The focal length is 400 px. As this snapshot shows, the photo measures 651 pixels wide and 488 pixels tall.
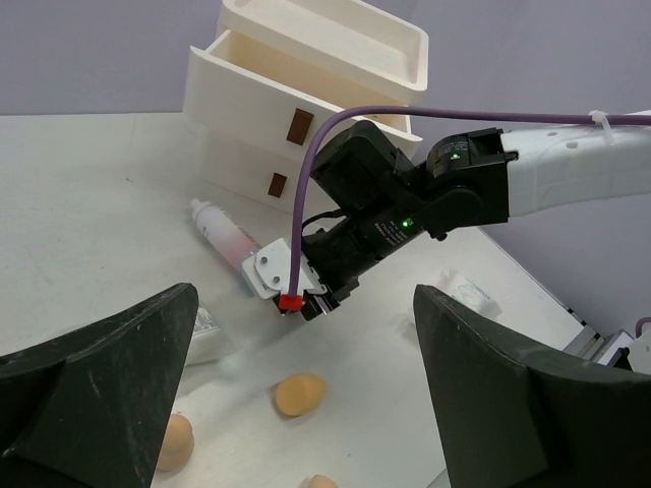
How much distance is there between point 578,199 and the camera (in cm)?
30.8

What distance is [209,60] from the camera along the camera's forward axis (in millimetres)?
406

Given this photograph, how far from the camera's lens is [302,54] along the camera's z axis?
478 mm

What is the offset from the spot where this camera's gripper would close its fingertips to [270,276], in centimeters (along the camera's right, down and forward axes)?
(-3.5, 0.7, 19.1)

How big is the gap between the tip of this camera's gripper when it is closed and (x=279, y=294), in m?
0.198

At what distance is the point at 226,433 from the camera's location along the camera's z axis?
381 mm

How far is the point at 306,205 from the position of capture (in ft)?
1.967

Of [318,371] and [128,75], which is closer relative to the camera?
[318,371]

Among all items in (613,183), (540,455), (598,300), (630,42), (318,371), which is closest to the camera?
(540,455)

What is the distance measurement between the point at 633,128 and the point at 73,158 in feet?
2.088

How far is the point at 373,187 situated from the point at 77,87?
20.99 inches

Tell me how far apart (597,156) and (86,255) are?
0.509 m

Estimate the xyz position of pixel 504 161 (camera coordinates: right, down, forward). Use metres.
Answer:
(0.140, -0.065, 0.298)

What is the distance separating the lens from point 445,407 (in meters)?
0.114

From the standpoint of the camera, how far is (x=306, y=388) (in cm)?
39.9

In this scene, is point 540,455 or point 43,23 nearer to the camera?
point 540,455

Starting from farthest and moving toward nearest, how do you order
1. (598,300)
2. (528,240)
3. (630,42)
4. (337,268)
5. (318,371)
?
(528,240) → (598,300) → (630,42) → (318,371) → (337,268)

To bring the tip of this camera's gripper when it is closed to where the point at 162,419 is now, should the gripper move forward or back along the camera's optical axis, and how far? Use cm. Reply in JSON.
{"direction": "back", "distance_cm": 3.0}

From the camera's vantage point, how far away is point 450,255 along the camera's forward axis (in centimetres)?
71.3

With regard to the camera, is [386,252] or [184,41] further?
[184,41]

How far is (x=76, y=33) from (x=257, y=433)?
58.2 cm

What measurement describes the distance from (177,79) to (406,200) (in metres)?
0.544

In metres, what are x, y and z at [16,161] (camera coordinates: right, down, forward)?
(-0.397, -0.115, 0.521)

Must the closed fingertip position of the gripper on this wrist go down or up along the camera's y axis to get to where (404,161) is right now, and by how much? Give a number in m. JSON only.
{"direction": "up", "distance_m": 0.091}

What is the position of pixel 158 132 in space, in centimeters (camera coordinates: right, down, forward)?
(-26.7, -19.3, 66.6)

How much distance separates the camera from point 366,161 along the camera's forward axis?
32.0 cm

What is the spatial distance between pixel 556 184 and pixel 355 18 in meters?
0.435
